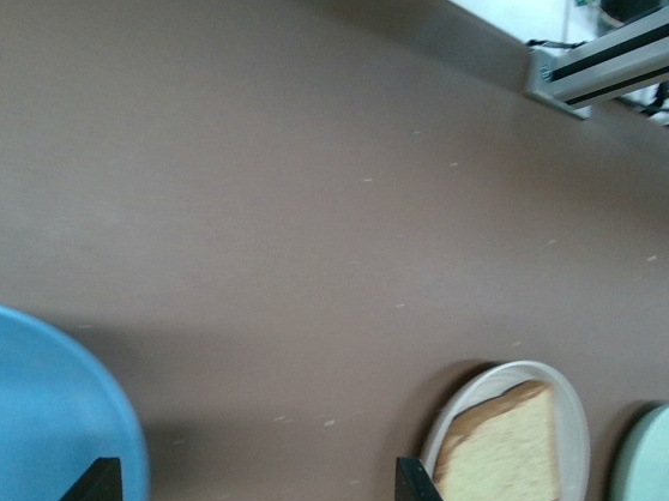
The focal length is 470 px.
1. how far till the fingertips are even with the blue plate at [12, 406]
It's 6.9 cm.
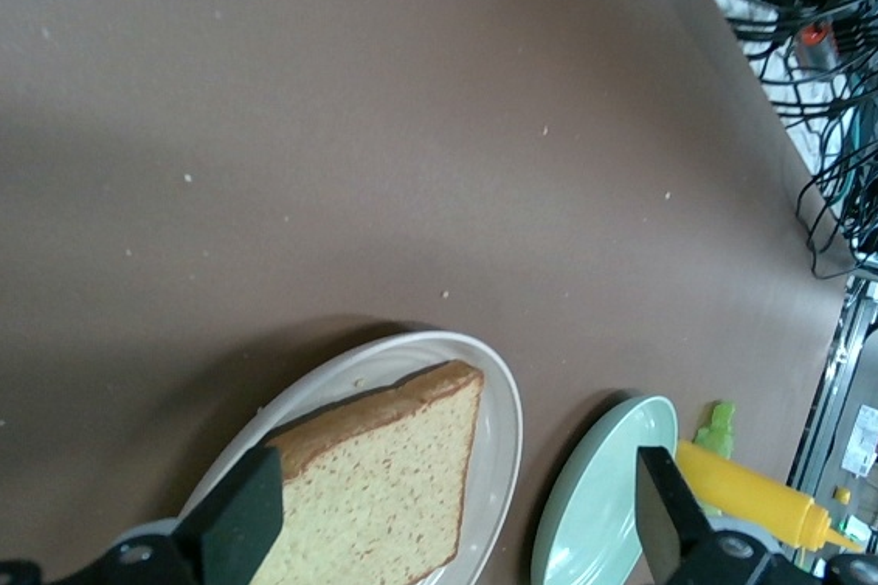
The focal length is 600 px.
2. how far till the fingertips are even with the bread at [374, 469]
It's 9.0 cm.
